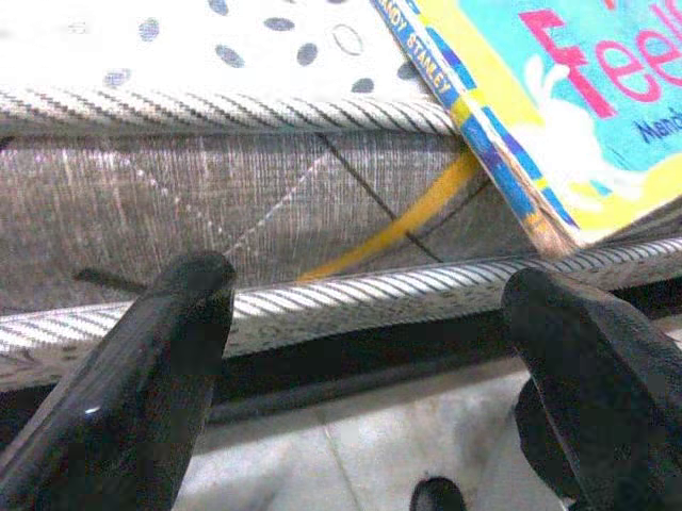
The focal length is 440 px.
Q: How far off is the point at (401, 122) from the point at (122, 37) in inches? Say it as you would aloud.
A: Three inches
Q: Give me the range from the camera to the point at (97, 215). Measure in inches. Say it as you would aloud.
A: Four inches
Q: Estimate how far from the lens the point at (401, 122) is. Measure in inches. Say it as you would aloud.
A: Five inches
Q: Could you check which is nearer to the camera, the point at (412, 485) or the point at (213, 32)?
A: The point at (213, 32)
Q: depth from camera for the point at (402, 127)
Measure in inches. Say it as you would aloud.
A: Five inches
Q: does the camera sit more than 3 inches from the point at (605, 195)
(yes/no)
A: Yes
Q: I need the actual distance from the point at (97, 215) to the point at (605, 195), not the on-screen one. Measure in inches. Say it as you would aloud.
A: Six inches
